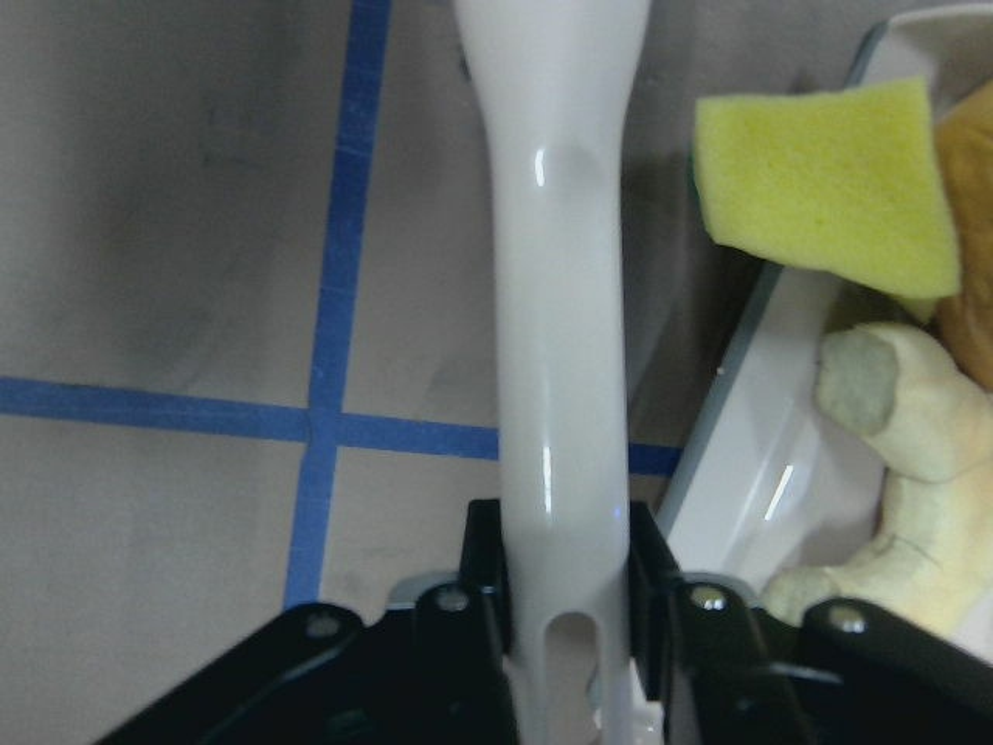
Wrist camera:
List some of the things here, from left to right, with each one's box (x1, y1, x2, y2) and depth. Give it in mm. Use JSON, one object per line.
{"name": "white tray", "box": [659, 3, 993, 660], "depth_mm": 220}
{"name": "yellow sponge", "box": [694, 79, 960, 298], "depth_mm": 172}
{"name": "beige curved plush toy", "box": [763, 323, 993, 636], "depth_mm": 208}

